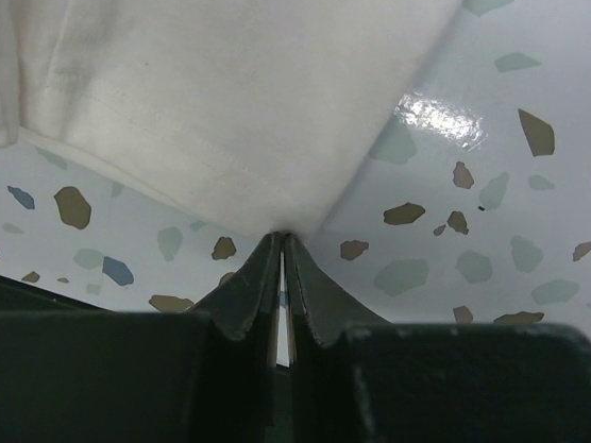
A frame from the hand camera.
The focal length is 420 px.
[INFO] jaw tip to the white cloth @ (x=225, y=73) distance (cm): 6
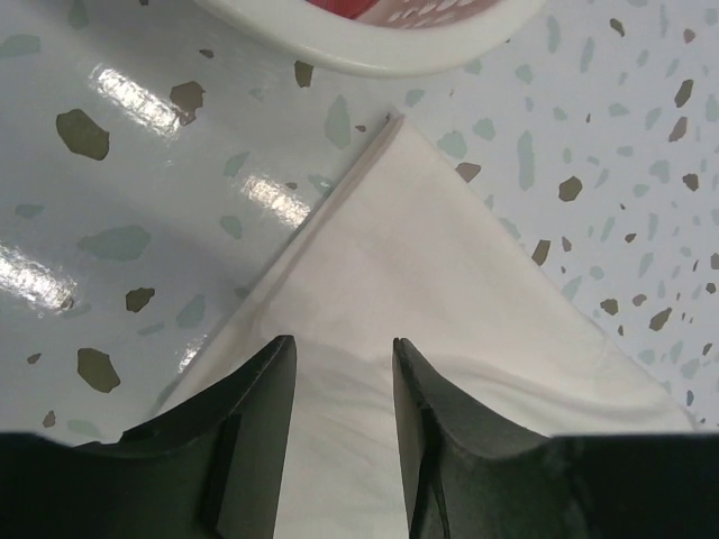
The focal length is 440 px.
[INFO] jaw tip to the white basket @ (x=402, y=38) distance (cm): 9
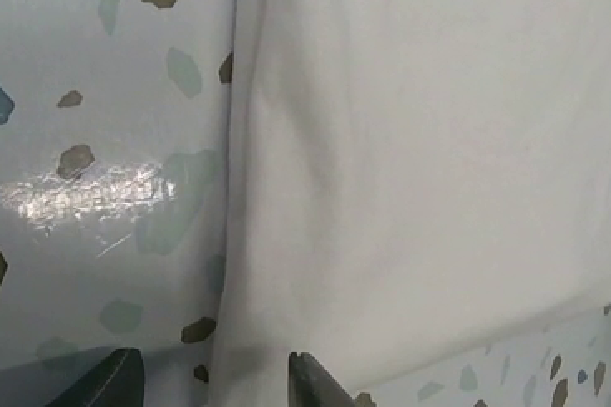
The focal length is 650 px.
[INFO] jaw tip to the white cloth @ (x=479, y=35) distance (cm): 12
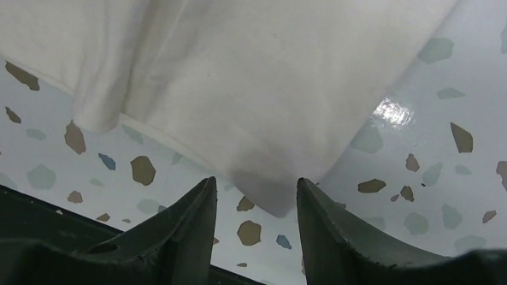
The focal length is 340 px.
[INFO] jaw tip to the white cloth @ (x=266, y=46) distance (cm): 6
